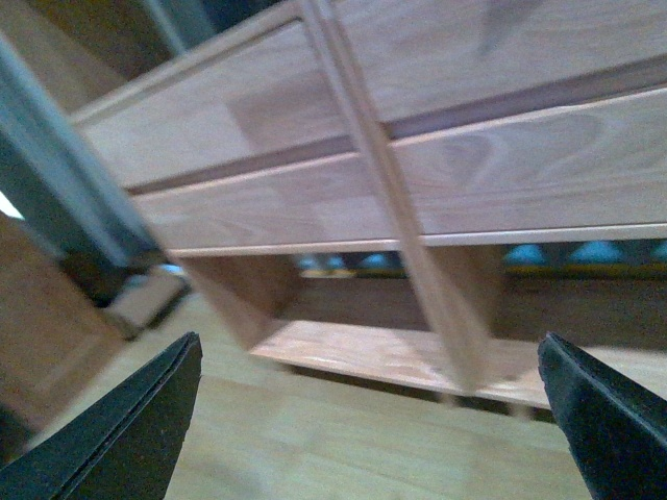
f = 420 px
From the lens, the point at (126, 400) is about 7 centimetres away.
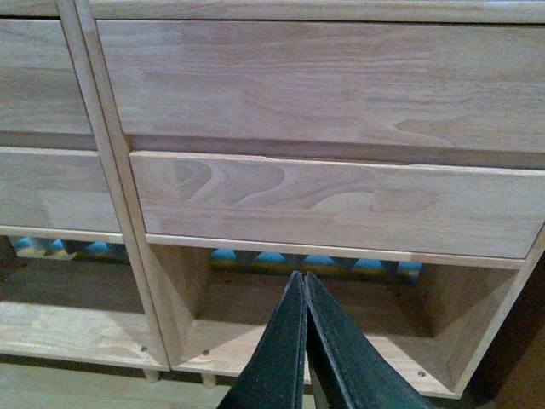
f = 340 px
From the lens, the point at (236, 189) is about 47 centimetres away.
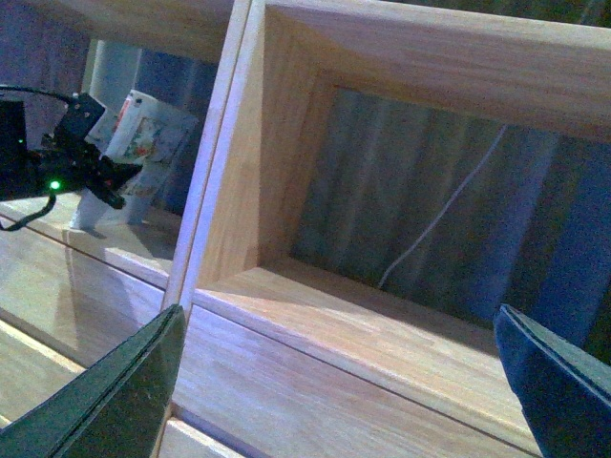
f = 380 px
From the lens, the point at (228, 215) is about 46 centimetres away.
